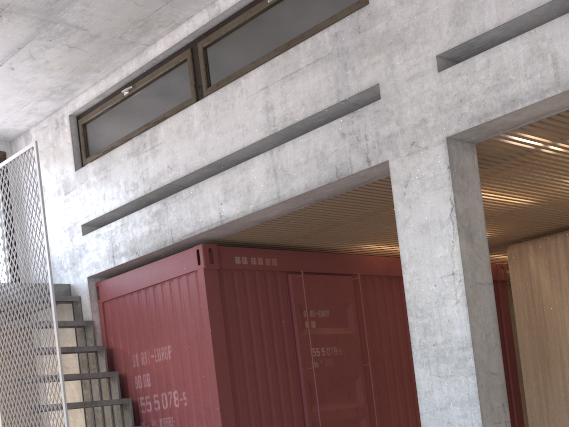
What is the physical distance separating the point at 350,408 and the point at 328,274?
4.68 ft

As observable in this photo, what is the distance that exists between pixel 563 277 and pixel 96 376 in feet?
16.8

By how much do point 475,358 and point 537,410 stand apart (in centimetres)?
442

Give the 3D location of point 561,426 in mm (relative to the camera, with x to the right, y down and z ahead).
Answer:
(3091, 2334, 9380)

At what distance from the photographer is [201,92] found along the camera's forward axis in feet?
27.2

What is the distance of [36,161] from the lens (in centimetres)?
825

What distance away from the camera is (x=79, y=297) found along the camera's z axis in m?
9.58

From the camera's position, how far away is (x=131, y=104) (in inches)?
361

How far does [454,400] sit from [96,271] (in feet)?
15.7

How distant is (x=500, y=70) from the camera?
576 cm

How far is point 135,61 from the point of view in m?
8.97

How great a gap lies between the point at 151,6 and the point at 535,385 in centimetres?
562

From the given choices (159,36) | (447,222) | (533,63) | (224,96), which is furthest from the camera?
(159,36)

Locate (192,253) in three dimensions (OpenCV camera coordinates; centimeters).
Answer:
(-85, 38, 829)

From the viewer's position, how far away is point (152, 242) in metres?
8.61

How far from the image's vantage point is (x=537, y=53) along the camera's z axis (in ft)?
18.3

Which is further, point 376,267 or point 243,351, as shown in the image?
point 376,267

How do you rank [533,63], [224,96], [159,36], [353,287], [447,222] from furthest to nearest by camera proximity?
[353,287] > [159,36] > [224,96] > [447,222] > [533,63]

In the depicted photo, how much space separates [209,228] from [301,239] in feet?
3.91

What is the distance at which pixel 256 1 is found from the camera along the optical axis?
7.79 metres

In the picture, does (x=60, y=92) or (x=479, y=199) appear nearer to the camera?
(x=479, y=199)

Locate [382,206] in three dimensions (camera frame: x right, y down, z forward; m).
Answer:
(0.86, -0.06, 7.82)

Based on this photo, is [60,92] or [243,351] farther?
[60,92]
